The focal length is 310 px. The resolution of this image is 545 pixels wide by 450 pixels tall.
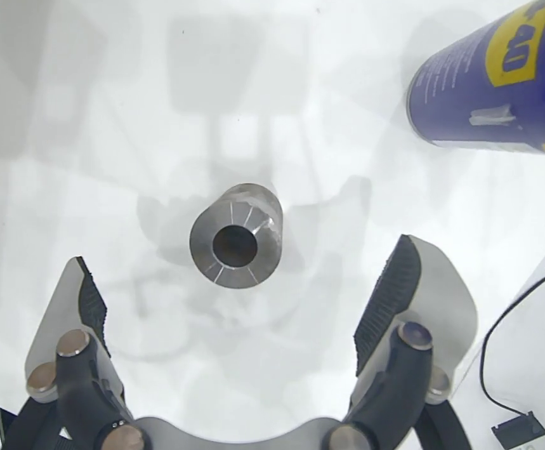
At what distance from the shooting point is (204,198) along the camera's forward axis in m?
0.172

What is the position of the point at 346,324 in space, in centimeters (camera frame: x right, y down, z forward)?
(4.3, 6.2, 18.8)

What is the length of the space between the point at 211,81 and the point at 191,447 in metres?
0.150

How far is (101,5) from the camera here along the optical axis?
14.4cm

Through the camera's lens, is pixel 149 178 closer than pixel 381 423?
No

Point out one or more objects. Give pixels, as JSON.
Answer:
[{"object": "metal cylinder", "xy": [236, 234]}]

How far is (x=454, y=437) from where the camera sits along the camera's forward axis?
74mm

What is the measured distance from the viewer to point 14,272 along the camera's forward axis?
0.195 m

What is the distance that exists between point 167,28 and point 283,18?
58 mm

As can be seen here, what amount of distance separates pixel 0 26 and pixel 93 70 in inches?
2.34

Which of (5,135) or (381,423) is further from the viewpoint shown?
(5,135)

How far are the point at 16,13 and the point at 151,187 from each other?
118 millimetres

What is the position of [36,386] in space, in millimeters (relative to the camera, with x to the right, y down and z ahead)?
(-59, 41, 70)

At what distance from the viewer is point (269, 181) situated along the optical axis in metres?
0.167

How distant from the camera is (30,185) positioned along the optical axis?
0.575 feet

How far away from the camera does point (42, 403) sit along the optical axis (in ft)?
0.230

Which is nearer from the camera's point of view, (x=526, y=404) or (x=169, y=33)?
(x=169, y=33)

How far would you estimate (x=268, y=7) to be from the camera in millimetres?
142
